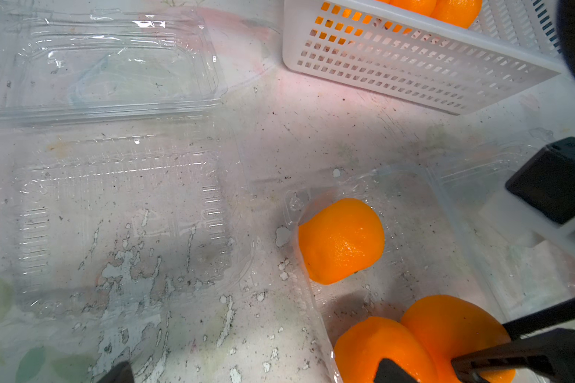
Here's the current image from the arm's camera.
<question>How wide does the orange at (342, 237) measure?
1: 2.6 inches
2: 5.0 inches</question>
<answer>1: 2.6 inches</answer>
